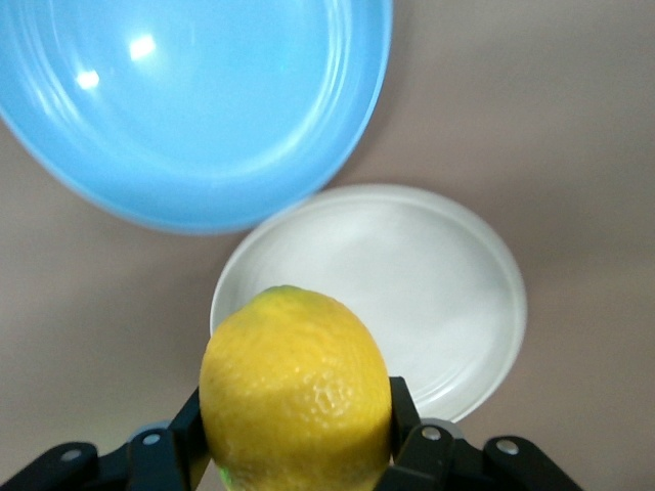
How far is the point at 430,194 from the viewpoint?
0.805 ft

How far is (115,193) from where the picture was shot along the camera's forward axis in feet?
0.748

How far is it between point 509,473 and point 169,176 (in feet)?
0.707

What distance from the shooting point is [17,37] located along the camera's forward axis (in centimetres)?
20.2

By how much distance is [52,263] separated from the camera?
26.9cm

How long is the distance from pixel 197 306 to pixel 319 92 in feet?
0.558

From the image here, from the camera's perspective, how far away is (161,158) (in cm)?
22.8

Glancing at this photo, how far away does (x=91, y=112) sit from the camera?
0.721 ft

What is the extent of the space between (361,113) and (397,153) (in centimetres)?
3.5

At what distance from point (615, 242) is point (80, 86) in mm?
340

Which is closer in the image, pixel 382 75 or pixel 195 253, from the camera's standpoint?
pixel 382 75

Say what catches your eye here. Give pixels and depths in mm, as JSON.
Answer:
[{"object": "blue plate", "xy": [183, 103], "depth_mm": 216}, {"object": "pale beige plate", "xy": [440, 286], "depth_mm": 266}, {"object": "yellow lemon", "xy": [294, 393], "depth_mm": 112}]

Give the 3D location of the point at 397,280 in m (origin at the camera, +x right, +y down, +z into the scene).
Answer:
(0.045, 0.022, 0.264)

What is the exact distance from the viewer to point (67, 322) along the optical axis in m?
0.291

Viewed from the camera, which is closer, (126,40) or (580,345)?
(126,40)

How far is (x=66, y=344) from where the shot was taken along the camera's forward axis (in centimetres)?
30.0

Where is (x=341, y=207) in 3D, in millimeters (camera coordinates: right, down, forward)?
(7, -25, 246)
